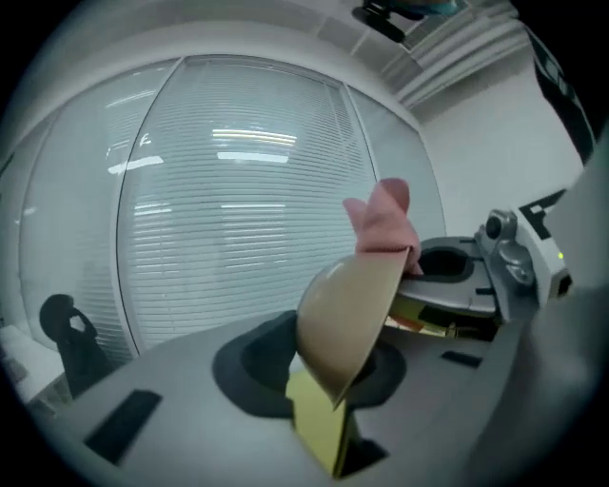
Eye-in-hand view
What's the z-distance of pixel (285, 252) from the camera, in centimeters? Number only. 47.5
How far does the camera sit from pixel (222, 309), in centimeters? Number only. 38.1
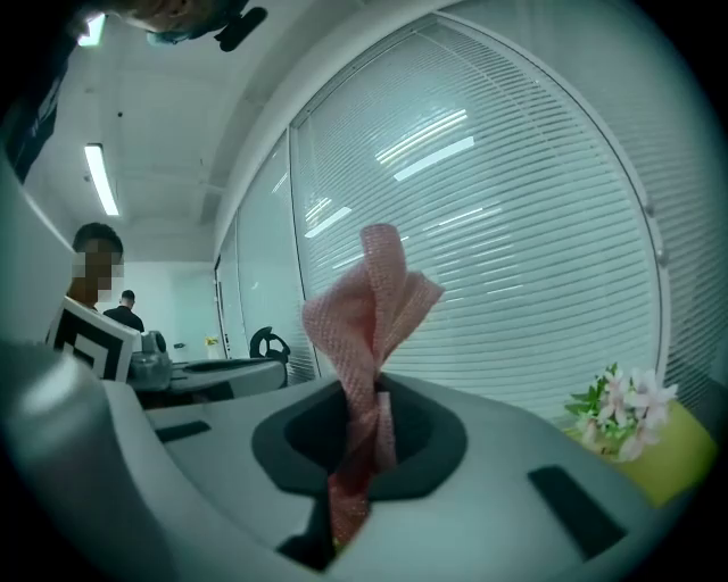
What's the z-distance of pixel (325, 183) from the camera, in centimeters? Number only. 62.3
How far does the camera sit from the pink cloth at (371, 307), in centimeters? Number only. 8.9
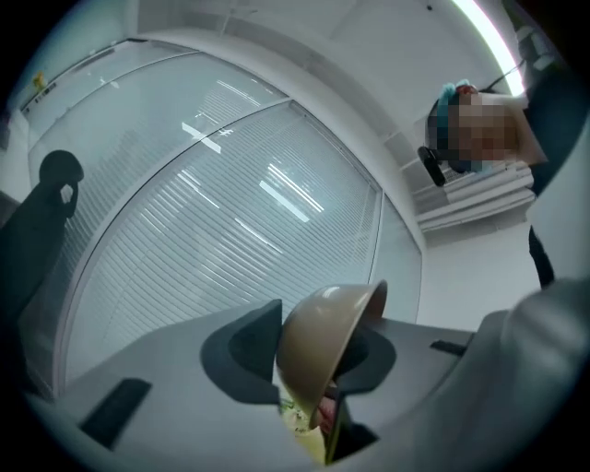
What's the z-distance of pixel (213, 280) from the camera, in centimeters? Number only. 38.5
How far does the camera sit from pixel (194, 175), in centimeters? Number only. 41.0
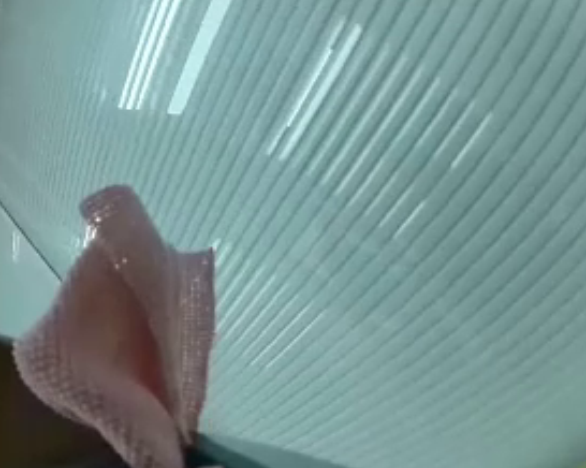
What's the z-distance of pixel (355, 48) from the camera, in centimeters? Number only. 36.9
How far does the camera sit from pixel (265, 147), in centimeters? Number only. 43.3
